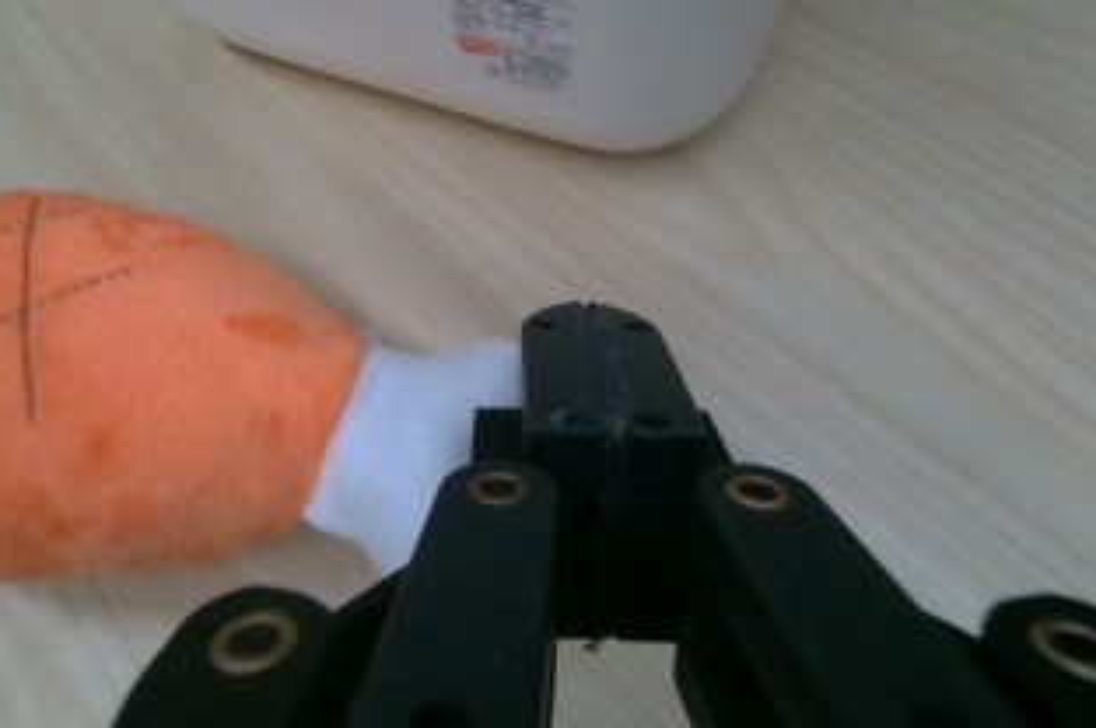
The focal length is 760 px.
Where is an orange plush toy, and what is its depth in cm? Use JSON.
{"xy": [71, 400], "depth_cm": 12.1}
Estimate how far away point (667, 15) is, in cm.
15.0
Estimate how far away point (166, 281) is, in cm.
13.5
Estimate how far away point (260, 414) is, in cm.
12.9
